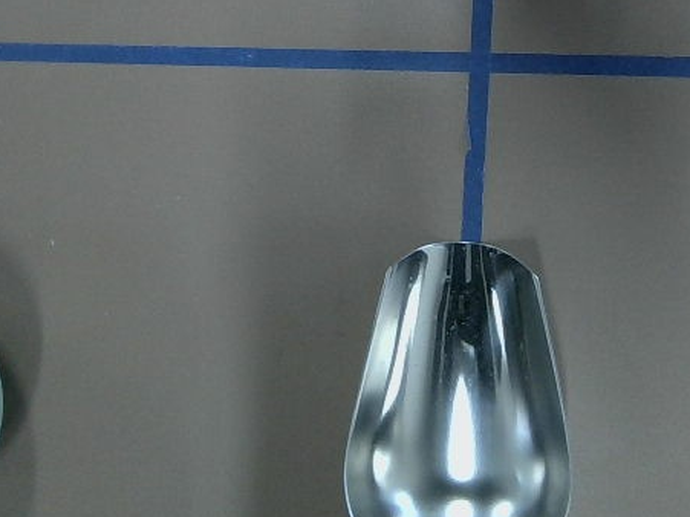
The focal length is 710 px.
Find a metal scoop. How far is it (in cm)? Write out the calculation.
Location: (456, 450)
Opposite edges: (361, 389), (557, 389)
Apparent size = 557 - 361 = 196 px
Real size ≈ 8.8 cm
Distance = focal length × real size / apparent size = 710 × 8.8 / 196 = 31.9 cm
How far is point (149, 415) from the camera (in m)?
0.364
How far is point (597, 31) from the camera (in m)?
0.347
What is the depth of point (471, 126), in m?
0.352
